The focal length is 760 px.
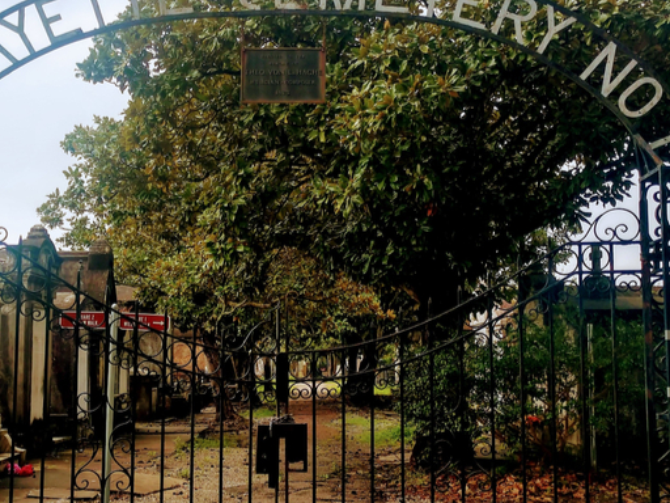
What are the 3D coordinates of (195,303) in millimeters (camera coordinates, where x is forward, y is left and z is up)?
(22033, 4067, -1510)

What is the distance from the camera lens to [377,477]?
12054mm

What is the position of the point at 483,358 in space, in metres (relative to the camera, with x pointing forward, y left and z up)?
(11.06, -2.13, -1.54)

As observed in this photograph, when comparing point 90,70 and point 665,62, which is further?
point 90,70

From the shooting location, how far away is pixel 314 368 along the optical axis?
546cm

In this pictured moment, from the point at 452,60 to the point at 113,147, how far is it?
9.31m

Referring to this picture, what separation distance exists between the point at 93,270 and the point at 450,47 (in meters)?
10.8

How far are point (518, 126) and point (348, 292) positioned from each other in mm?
10705

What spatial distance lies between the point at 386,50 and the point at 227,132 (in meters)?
3.61

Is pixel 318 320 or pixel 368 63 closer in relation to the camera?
pixel 368 63

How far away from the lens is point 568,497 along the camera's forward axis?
35.0 feet

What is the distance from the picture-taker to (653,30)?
359 inches

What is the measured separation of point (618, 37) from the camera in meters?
9.13

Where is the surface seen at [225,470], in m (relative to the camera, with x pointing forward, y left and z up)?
(13.23, 1.93, -3.86)

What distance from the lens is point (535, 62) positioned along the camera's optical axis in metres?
9.47

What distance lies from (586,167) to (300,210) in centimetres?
484

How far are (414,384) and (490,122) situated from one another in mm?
4179

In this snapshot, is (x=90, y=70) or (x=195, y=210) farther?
(x=195, y=210)

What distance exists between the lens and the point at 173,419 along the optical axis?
24304mm

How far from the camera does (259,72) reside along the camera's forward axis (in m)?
5.31

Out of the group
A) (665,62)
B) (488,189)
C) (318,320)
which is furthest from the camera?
(318,320)

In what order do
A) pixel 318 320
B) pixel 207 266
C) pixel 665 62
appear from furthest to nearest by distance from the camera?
pixel 318 320 > pixel 207 266 > pixel 665 62

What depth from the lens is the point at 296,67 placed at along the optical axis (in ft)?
17.4
